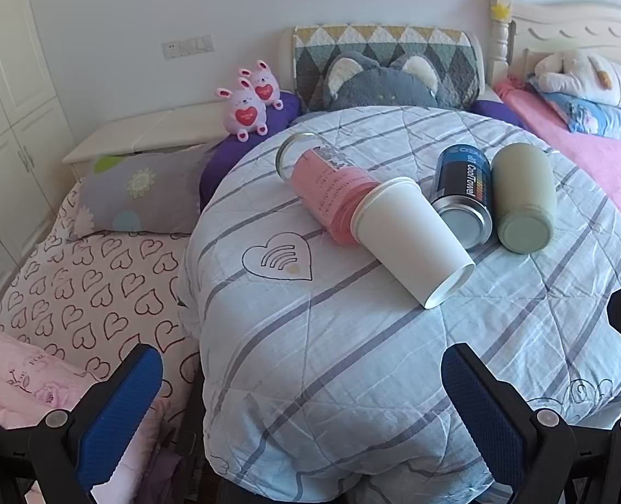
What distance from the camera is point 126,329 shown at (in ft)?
2.559

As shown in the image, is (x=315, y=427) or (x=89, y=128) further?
(x=89, y=128)

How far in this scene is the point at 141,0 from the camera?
1.063 meters

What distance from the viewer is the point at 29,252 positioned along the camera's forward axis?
4.476ft

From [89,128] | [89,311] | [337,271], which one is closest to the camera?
[337,271]

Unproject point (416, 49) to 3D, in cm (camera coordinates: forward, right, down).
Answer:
(98.9, 37.9, -70.9)

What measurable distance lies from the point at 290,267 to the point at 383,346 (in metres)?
0.111

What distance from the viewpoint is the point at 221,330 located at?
0.281 meters

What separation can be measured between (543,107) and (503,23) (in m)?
0.366

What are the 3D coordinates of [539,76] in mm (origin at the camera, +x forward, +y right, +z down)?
(926, 869, -652)

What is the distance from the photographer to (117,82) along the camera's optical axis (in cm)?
136.5

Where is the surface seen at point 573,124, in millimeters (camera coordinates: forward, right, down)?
(803, 870, -414)

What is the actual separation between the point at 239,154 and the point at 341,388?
0.682 m

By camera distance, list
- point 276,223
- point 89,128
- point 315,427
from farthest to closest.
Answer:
point 89,128 > point 276,223 > point 315,427

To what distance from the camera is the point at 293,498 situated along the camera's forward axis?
0.292 metres

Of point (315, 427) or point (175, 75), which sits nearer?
point (315, 427)

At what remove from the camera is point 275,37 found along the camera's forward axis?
1183 millimetres

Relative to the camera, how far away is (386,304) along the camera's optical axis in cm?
26.5

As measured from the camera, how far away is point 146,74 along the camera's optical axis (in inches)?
52.48

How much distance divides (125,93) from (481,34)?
1.686 meters

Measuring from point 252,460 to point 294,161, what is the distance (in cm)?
32.7

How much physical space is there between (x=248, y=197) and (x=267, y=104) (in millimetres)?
715

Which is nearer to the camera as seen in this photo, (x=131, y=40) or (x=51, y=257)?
(x=51, y=257)
